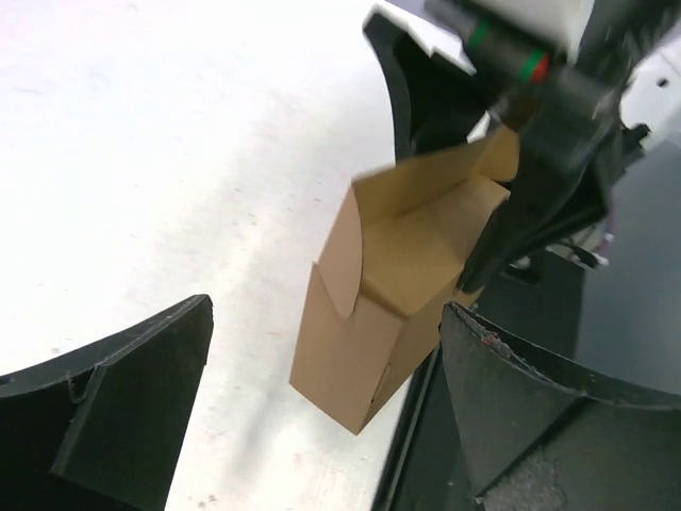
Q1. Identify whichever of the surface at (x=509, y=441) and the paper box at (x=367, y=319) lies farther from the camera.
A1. the paper box at (x=367, y=319)

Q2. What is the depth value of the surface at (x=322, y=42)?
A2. 53.7 cm

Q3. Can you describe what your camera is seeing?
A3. A black robotic gripper is at an open brown cardboard box above a pale speckled surface, with two more dark gripper fingers at the bottom edge of the view.

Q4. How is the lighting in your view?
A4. Bright, with the pale surface nearly washed out.

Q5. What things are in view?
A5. An open brown box, a black gripper, two dark fingers in the foreground, a pale speckled surface and a dark grey area on the right.

